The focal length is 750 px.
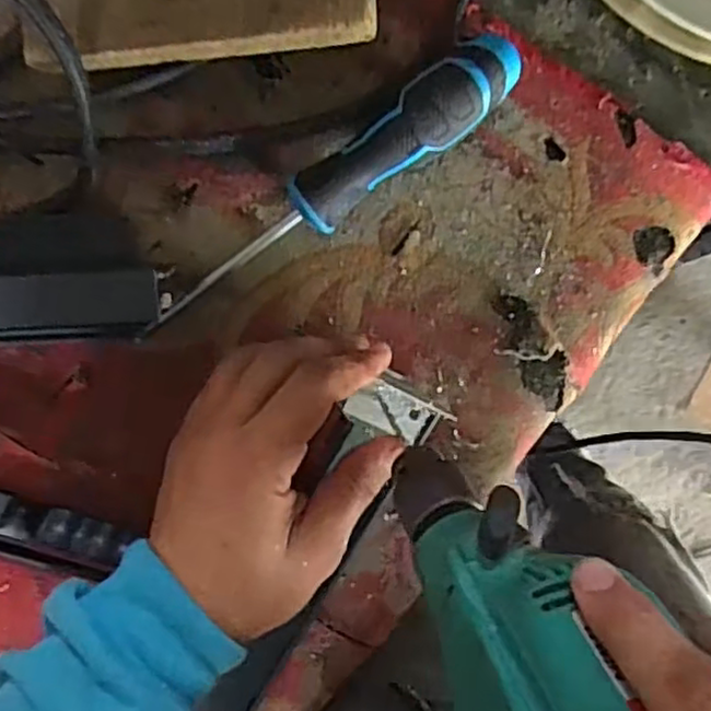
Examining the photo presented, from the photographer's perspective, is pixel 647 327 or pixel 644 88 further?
pixel 647 327

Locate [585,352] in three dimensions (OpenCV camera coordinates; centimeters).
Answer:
(11.0, -0.1, 35.9)

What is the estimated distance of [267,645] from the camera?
14.24 inches

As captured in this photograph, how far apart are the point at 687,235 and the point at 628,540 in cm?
32.8

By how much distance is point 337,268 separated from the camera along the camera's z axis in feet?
1.167

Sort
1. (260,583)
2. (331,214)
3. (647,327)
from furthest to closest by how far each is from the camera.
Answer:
1. (647,327)
2. (331,214)
3. (260,583)

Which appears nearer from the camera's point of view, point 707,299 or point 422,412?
point 422,412

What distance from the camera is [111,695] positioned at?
0.264m

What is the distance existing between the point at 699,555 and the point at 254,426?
3.688 feet

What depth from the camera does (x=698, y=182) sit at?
1.129 ft

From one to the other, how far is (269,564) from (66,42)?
8.52 inches

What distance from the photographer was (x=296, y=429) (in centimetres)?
29.1

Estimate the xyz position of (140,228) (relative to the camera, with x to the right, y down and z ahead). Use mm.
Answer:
(-101, -60, 351)

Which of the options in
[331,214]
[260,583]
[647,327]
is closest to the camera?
[260,583]

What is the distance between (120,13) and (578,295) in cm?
23.2

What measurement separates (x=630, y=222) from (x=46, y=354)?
0.932ft

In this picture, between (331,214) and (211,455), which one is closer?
(211,455)

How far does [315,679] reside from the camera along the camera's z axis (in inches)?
15.13

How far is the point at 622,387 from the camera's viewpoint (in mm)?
1152

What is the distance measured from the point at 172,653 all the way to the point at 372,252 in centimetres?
19.2

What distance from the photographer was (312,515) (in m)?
0.299

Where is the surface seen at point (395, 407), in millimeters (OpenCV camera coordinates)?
(18, 24, 342)

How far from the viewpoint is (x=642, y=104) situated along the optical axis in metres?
0.347
